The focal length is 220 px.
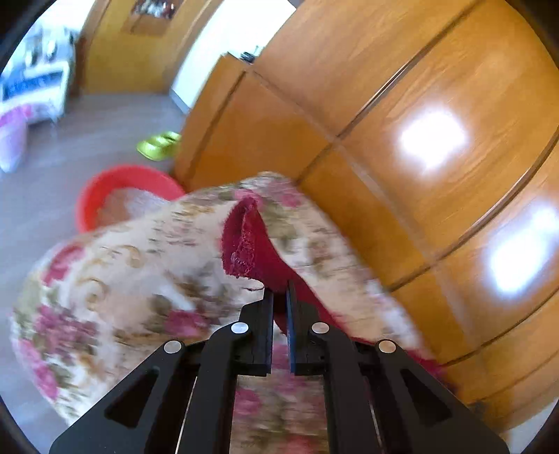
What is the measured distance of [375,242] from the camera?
1.732ft

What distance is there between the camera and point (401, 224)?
1.564 feet

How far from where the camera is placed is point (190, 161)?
0.813 m

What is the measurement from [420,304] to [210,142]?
0.882 meters

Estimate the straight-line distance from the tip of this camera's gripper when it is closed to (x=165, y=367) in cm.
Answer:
8.7

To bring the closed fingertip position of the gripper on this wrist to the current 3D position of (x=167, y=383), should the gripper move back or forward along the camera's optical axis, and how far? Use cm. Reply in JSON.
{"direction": "back", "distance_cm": 8.4}

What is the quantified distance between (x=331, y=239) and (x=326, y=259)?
0.060 m

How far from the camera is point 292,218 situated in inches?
14.48

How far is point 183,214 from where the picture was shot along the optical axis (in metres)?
0.217

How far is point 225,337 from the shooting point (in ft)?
0.233

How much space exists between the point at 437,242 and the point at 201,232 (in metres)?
0.529

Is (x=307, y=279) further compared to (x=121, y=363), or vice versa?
(x=307, y=279)

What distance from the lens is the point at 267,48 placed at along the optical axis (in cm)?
48.6

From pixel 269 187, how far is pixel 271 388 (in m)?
0.307

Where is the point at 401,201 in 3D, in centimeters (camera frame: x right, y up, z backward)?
(29.5, 7.7, -46.1)

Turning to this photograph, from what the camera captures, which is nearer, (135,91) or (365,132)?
(365,132)

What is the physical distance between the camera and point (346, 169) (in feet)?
1.668

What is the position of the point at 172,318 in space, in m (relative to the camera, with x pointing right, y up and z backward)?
(-0.099, -0.078, -0.169)

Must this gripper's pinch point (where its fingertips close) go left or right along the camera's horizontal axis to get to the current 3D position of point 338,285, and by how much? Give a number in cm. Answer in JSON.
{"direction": "right", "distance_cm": 10.3}

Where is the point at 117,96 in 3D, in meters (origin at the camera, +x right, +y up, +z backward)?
(-1.283, 1.082, -1.079)

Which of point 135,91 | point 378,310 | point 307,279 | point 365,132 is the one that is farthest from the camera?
point 135,91

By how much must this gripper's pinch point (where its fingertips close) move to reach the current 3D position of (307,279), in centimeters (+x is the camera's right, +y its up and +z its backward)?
(4.3, -3.6, -19.0)

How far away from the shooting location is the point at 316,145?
1.724 ft

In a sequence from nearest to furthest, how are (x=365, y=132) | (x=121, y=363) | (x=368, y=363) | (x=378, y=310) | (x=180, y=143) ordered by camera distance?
(x=368, y=363) < (x=121, y=363) < (x=378, y=310) < (x=365, y=132) < (x=180, y=143)

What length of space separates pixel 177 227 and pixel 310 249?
225 millimetres

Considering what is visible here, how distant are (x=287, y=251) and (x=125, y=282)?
0.747 feet

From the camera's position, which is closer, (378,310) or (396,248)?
(378,310)
